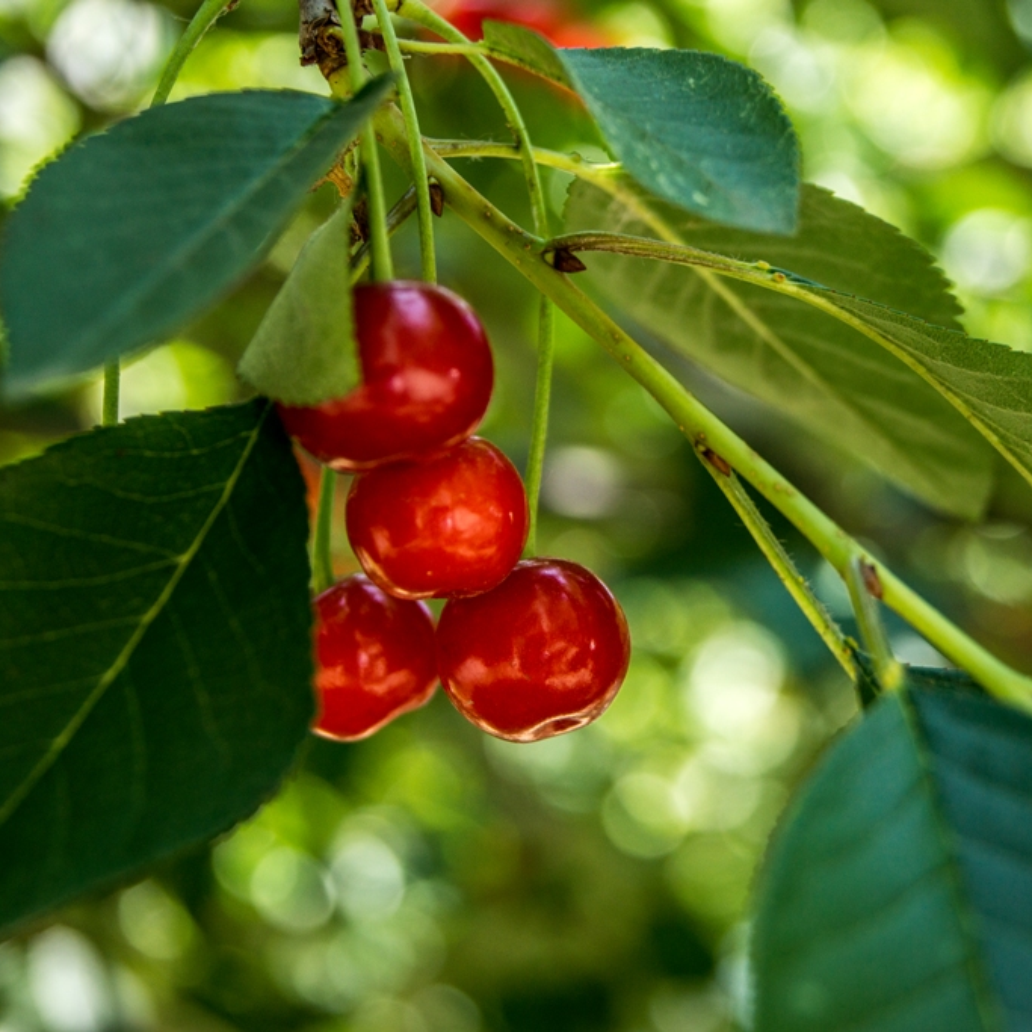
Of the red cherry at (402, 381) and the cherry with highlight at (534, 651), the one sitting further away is the cherry with highlight.
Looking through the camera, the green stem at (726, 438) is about 197 mm away.
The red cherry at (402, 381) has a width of 19 mm.
